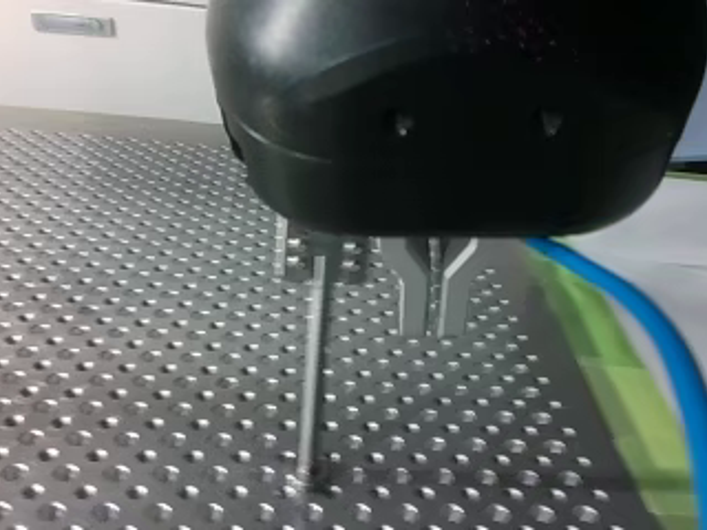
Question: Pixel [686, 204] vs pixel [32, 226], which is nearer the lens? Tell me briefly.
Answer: Of the two, pixel [686, 204] and pixel [32, 226], the one nearest the camera is pixel [32, 226].

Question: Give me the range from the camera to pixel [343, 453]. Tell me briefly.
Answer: Pixel [343, 453] has a depth from the camera of 305 millimetres.

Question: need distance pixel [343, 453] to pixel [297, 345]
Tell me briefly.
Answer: Pixel [297, 345] lies at a distance from pixel [343, 453] of about 85 millimetres.

